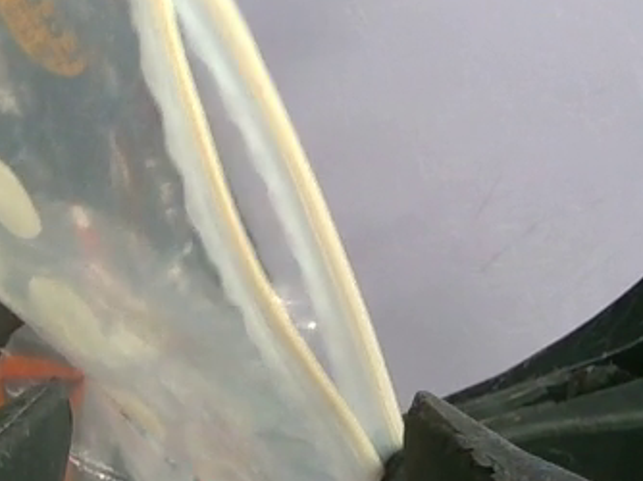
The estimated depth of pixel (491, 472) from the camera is 100 millimetres.
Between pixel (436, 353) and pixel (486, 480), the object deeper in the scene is pixel (436, 353).
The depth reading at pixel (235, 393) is 176 millimetres.
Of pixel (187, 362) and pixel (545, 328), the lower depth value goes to pixel (187, 362).
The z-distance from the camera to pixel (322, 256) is 143 millimetres.
